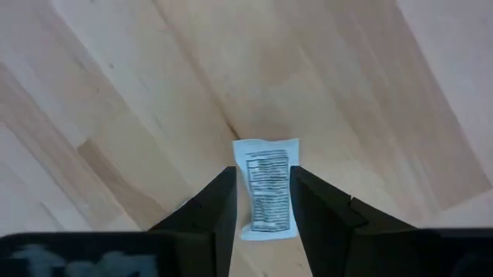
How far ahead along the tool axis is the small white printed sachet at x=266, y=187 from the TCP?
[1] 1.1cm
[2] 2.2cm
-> [2] 2.2cm
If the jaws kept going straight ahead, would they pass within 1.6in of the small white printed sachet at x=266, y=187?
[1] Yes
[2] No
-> [1] Yes
